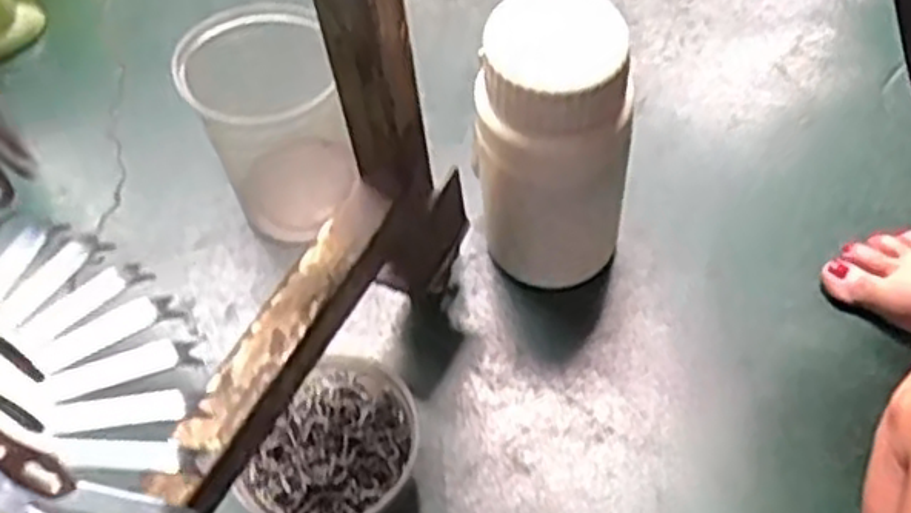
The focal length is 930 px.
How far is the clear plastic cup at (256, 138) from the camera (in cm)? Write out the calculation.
Edge pixels: (233, 8), (296, 244)
Physical span ≈ 17.3 cm
Apparent span = sqrt((296 - 233)^2 + (244 - 8)^2) = 244 px
Distance from the camera = focal length * physical span / apparent span = 930 * 17.3 / 244 = 65.9 cm
